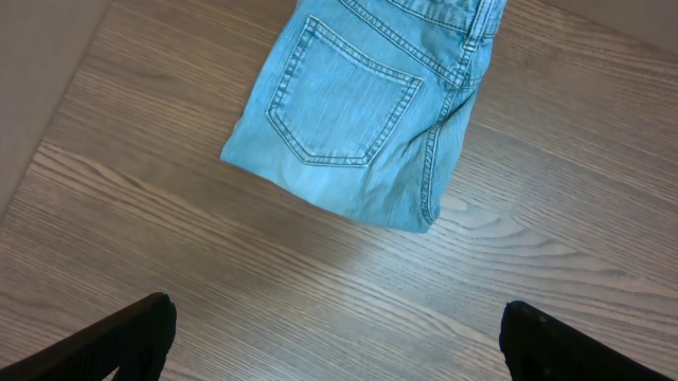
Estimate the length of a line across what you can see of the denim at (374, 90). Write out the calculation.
Physical size: about 21.0 cm
Edge pixels: (269, 54), (467, 123)
Apparent size = sqrt((467 - 269)^2 + (123 - 54)^2) = 210 px
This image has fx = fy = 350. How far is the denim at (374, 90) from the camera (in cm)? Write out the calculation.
Depth = focal length * physical size / apparent size = 350 * 21.0 / 210 = 35.0 cm
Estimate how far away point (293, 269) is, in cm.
37.5
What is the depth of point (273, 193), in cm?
38.1
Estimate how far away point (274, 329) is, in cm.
37.0
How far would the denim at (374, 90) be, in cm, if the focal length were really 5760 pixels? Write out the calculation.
Depth = focal length * physical size / apparent size = 5760 * 21.0 / 210 = 576.0 cm
